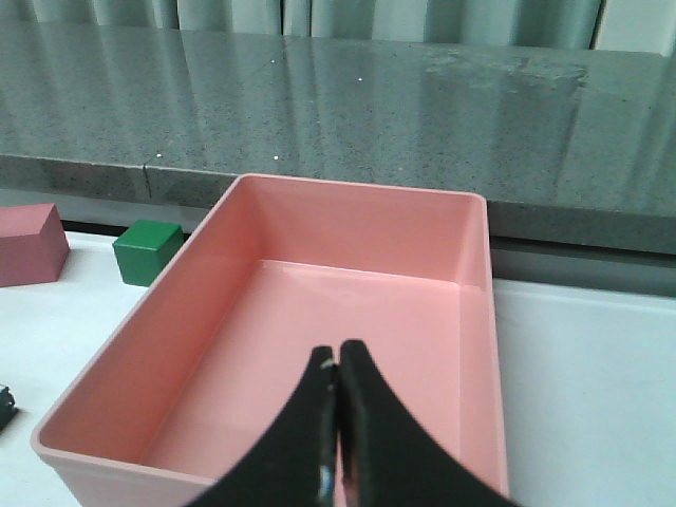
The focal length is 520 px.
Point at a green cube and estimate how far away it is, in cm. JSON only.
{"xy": [149, 243], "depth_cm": 50.8}
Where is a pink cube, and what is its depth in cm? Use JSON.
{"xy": [34, 243], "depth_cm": 50.8}
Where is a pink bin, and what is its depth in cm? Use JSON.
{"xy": [297, 264], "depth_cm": 55.6}
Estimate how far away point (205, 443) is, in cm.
37.5
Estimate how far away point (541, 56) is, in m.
0.94
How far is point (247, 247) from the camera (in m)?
0.53
